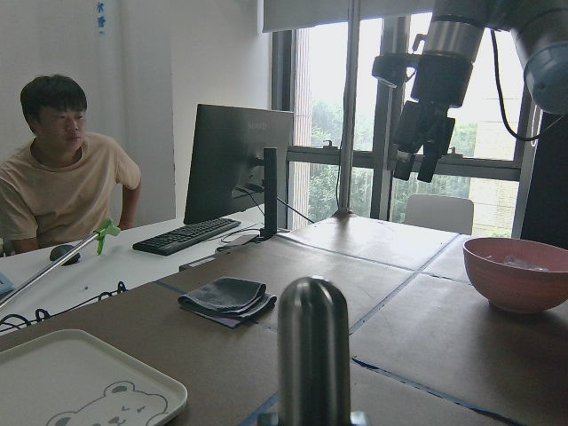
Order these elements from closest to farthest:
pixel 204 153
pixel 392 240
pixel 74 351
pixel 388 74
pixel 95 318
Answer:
1. pixel 74 351
2. pixel 388 74
3. pixel 95 318
4. pixel 204 153
5. pixel 392 240

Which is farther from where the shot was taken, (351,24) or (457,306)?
(351,24)

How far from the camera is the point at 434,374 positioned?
1.769 ft

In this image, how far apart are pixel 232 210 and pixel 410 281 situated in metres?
0.60

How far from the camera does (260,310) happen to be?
2.265ft

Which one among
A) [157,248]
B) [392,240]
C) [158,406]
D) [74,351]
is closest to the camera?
[158,406]

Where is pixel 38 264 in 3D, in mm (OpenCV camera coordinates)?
(-698, 138, 1169)

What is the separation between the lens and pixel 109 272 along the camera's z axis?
43.37 inches

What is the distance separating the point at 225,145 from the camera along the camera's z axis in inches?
44.99

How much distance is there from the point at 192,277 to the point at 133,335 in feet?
0.81

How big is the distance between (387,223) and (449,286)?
0.53 m

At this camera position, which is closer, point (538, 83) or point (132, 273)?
point (538, 83)

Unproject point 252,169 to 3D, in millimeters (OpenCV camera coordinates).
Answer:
(-100, -145, 1294)

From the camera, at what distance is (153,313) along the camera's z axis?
68.9 centimetres

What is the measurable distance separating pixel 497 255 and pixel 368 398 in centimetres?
48.5

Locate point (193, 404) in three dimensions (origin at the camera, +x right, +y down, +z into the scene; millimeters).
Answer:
(-105, 216, 472)

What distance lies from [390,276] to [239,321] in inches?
14.93

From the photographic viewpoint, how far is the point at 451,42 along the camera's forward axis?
55.1 cm

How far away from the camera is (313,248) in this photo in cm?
106.8

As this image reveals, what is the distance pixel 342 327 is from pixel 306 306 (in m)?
0.01

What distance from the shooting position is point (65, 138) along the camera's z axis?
153.2 cm

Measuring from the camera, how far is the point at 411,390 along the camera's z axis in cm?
50.5

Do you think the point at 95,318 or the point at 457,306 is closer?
the point at 95,318
